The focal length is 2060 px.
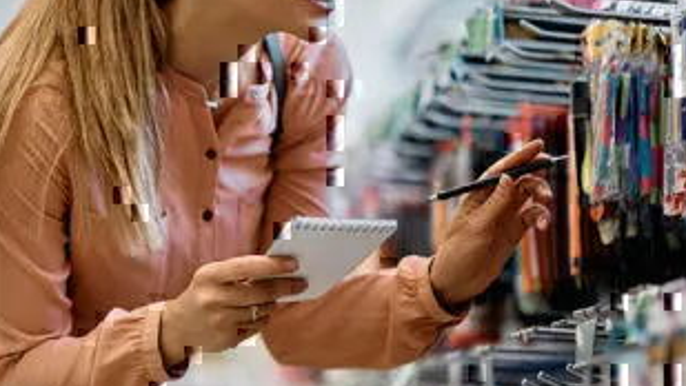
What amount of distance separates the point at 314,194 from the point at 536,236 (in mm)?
782

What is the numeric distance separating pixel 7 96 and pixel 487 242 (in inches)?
25.9

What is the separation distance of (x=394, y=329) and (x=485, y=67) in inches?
37.8

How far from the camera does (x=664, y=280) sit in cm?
317

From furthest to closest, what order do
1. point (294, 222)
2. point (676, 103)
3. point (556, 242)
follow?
point (556, 242) → point (676, 103) → point (294, 222)

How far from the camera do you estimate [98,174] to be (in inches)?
105

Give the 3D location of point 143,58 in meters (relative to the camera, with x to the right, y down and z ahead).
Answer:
(-0.26, -0.18, 2.69)

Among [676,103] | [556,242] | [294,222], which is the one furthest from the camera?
[556,242]

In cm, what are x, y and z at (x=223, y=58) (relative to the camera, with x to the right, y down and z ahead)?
(-16, -18, 278)

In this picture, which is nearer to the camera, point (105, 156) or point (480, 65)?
point (105, 156)

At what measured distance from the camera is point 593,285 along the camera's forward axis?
3402 millimetres

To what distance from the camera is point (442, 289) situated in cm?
280

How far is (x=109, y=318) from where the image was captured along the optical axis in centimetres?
260

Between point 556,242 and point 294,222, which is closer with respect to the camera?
point 294,222

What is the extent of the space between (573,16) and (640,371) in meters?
1.33

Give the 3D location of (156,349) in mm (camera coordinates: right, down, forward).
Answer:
(-230, 193, 2538)

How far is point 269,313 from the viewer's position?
2.55 meters

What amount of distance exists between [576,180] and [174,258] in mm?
735

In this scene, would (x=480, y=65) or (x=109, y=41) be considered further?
(x=480, y=65)

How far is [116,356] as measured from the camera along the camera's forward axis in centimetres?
255

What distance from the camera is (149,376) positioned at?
8.37ft

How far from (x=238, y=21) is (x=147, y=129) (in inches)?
7.4

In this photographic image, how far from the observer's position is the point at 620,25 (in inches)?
118
